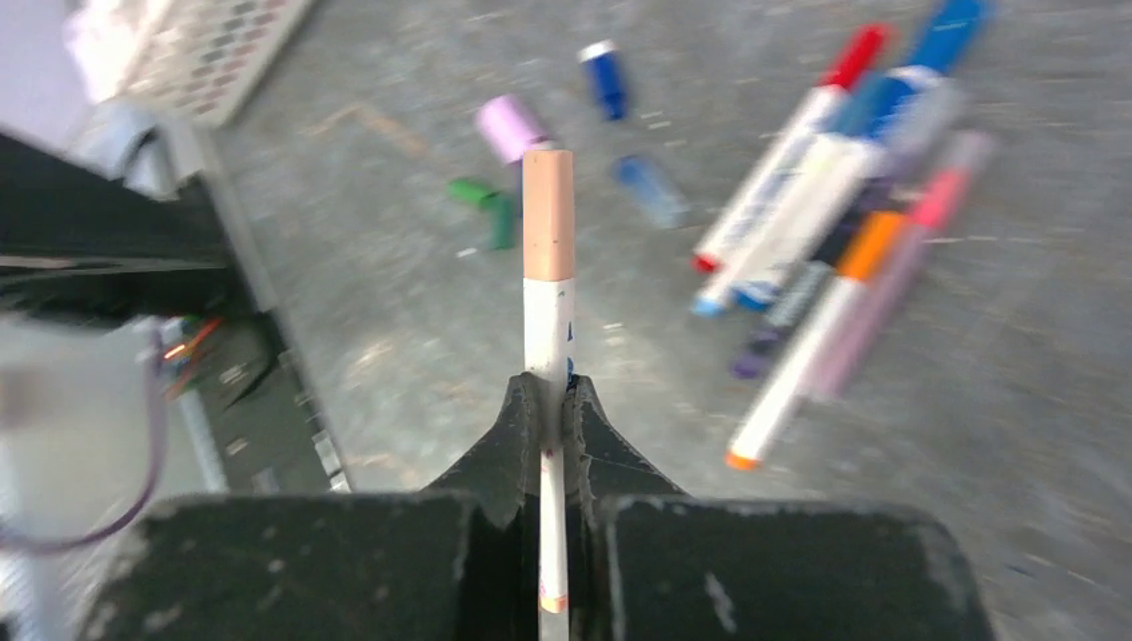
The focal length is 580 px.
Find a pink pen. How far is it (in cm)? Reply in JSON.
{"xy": [972, 146], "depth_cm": 22.3}
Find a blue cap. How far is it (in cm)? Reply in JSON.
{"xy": [953, 27], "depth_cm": 21.8}
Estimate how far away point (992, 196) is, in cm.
21.9
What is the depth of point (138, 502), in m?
0.493
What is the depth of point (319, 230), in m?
0.409
